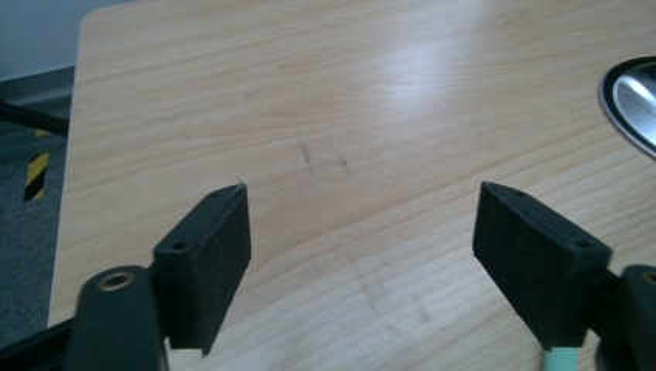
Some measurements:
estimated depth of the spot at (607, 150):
0.221 m
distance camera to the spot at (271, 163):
0.216 m
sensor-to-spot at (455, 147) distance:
0.223 m
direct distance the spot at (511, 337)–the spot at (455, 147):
0.119 m
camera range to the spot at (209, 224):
0.076 m
